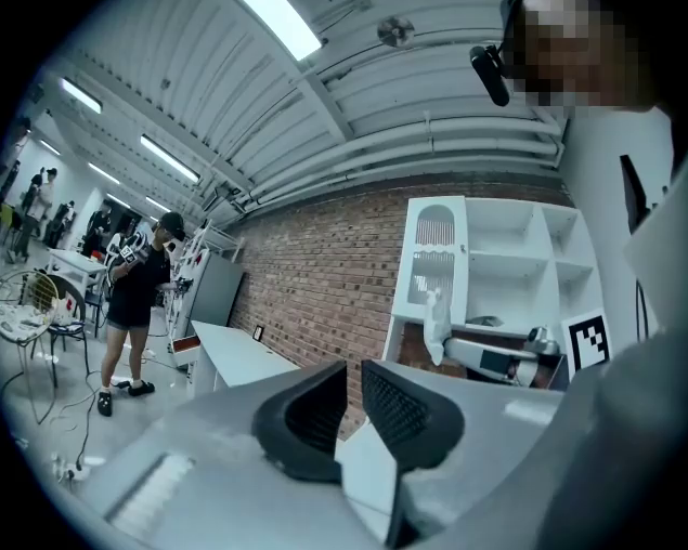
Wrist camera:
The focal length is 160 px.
Length of the straight line joining the point at 435,321 and the surface at 355,272? A rough figure will do. Answer in a sentence.

They're about 102 centimeters apart.

Looking at this photo, what's the depth of the point at 435,321? A rough figure will do. Answer in a sentence.

It's roughly 17 centimeters from the lens.

Depth estimate for the surface at 205,330, please. A rough figure will do. Tell me briefly.

About 114 centimeters from the camera.

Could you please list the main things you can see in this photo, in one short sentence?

I can see a black-tipped gripper, a white cabinet with shelves, a brick wall, a white table, chairs, ceiling lights and several people.

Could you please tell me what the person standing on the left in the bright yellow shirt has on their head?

The person standing on the left is wearing a dark cap, but their shirt is black rather than bright yellow.

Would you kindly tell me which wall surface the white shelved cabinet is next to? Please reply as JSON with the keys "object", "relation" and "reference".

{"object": "white shelved cabinet", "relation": "next to", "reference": "brick wall"}

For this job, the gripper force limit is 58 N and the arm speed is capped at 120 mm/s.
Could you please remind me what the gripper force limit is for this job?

It is 58 N.

